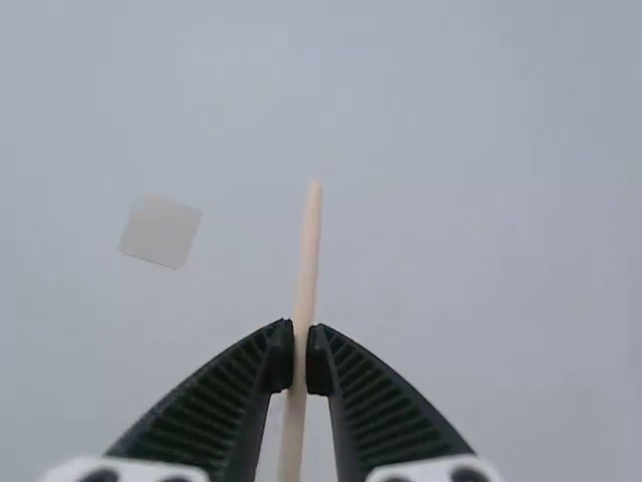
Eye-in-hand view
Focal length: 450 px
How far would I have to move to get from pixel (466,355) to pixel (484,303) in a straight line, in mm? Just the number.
55
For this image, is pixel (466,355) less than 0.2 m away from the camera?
No
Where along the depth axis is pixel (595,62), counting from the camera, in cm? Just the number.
52.1
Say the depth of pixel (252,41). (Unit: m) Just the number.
0.444
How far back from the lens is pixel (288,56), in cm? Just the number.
44.8
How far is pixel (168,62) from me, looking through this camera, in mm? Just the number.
424
